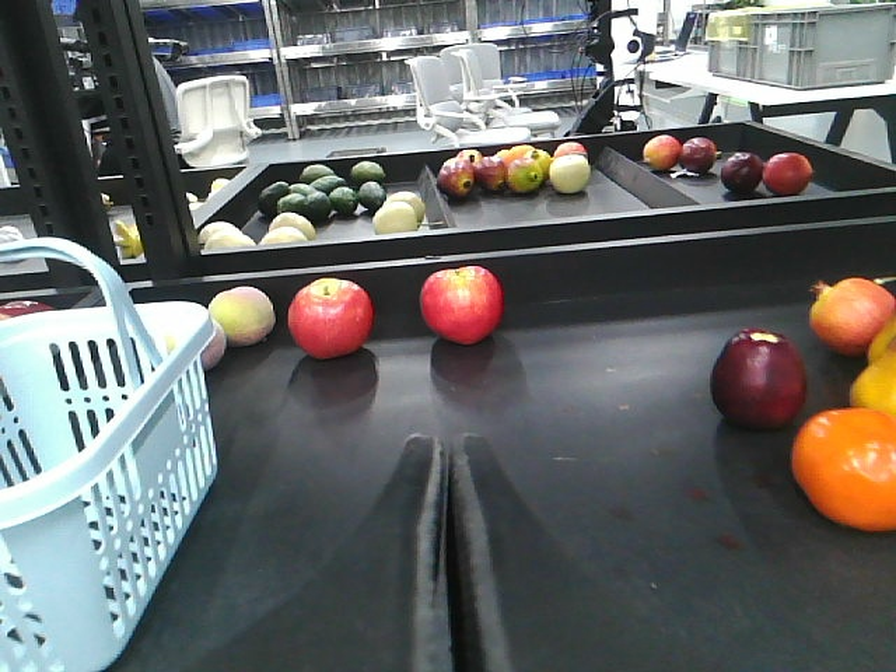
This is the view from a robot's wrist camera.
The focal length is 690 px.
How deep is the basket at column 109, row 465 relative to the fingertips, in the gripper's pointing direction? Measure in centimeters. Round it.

Approx. 24 centimeters.

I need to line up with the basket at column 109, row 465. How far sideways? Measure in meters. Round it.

Close to 0.18 meters left.

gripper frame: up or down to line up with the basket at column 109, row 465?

Go down.

